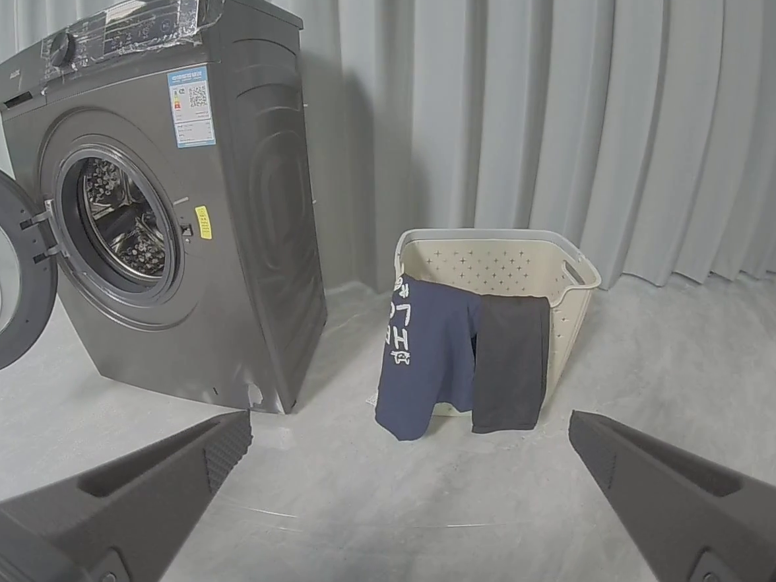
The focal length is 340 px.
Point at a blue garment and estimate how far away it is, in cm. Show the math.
Pixel: (429, 354)
Edge pixels: (383, 355), (474, 368)
Size in the image = √((474 − 383)² + (368 − 355)²) = 92 px
Actual size ≈ 16.0 cm
Distance from the camera = focal length × actual size ÷ size in the image = 340 × 16.0 ÷ 92 = 59.1 cm
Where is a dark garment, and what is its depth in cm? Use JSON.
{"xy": [513, 347], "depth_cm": 54.8}
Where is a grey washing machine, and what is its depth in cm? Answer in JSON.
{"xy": [156, 202], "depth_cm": 49.1}
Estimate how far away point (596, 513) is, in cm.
47.9
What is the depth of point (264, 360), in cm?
62.1
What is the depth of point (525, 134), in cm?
90.9
